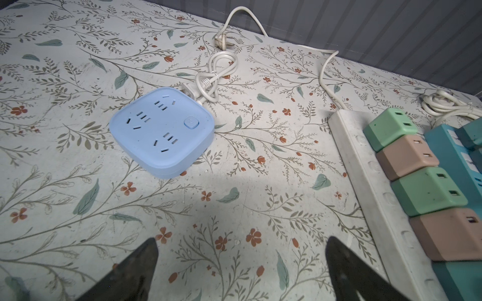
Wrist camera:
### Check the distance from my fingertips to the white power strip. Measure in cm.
approx. 20.2 centimetres

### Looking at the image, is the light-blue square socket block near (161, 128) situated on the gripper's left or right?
left

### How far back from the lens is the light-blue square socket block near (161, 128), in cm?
approx. 19.5 centimetres

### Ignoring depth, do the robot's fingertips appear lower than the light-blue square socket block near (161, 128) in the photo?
yes

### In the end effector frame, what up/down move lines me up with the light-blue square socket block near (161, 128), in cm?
up: 2.2 centimetres

